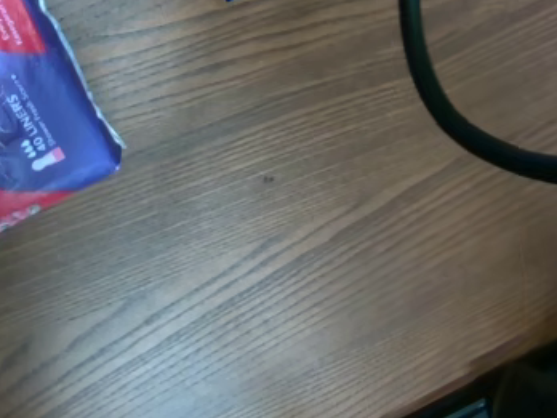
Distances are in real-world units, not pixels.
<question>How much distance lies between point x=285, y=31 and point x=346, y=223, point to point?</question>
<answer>14.1 centimeters</answer>
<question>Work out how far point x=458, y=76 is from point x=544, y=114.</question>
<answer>8.8 centimeters</answer>
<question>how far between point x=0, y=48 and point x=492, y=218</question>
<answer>37.1 centimeters</answer>
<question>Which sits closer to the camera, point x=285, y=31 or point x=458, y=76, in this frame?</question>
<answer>Point x=285, y=31</answer>
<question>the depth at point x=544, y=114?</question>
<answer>42.6 centimeters</answer>
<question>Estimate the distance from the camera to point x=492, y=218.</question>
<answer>43.5 centimeters</answer>
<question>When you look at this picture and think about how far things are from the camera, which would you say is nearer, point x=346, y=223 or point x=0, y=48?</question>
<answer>Point x=0, y=48</answer>
